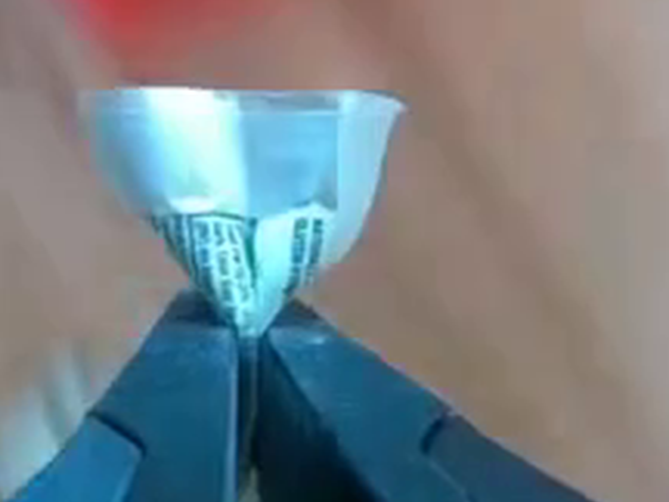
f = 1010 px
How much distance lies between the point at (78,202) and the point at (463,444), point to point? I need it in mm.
Estimated: 136 millimeters.
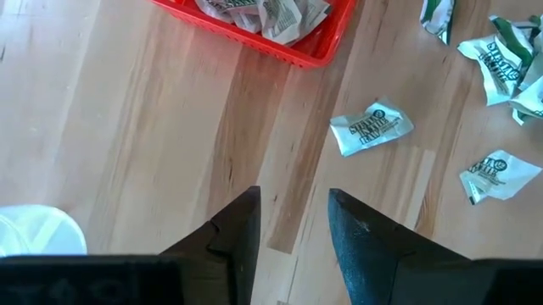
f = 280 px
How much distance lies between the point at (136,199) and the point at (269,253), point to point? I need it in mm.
Estimated: 123 millimeters.
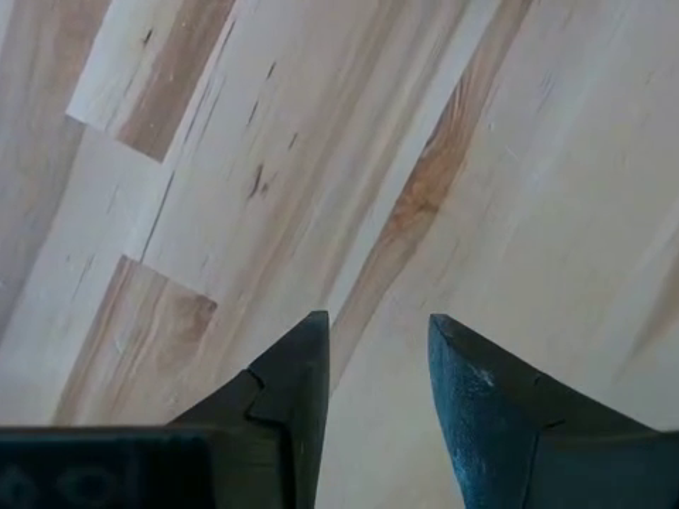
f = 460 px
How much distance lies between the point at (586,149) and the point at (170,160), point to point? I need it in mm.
Estimated: 155 millimeters.
